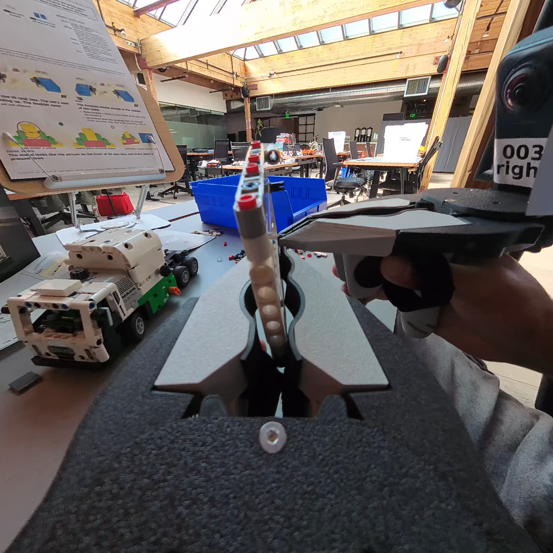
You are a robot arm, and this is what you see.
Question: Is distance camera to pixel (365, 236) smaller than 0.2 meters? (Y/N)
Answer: Y

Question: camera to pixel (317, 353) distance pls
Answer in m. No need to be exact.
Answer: Pixel (317, 353) sits 0.07 meters from the camera.

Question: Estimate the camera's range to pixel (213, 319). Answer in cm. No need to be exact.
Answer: The estimated depth of pixel (213, 319) from the camera is 9 centimeters.

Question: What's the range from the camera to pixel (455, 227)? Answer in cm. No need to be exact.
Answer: The range from the camera to pixel (455, 227) is 12 centimeters.

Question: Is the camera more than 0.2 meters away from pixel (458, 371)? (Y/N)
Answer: Y

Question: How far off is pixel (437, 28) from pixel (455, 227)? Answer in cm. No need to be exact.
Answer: From pixel (455, 227) to pixel (437, 28) it is 790 centimeters.

